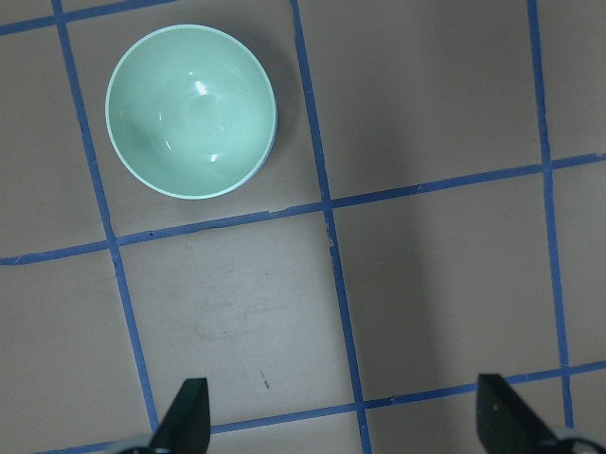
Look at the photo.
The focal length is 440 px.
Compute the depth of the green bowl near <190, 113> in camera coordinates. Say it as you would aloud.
Eighteen inches
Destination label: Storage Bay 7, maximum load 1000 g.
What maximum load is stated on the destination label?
The stated maximum load is 1000 g.
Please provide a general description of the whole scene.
The image shows a flat, greyish-brown surface divided by blue lines into a grid, viewed from above. A single pale green bowl rests in the upper left, and it appears empty. Two dark gripper fingers are visible along the bottom edge.
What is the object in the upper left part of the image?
It is a round, pale green bowl.
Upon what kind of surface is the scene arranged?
The scene is arranged on a flat, greyish-brown surface marked with a grid of blue lines.
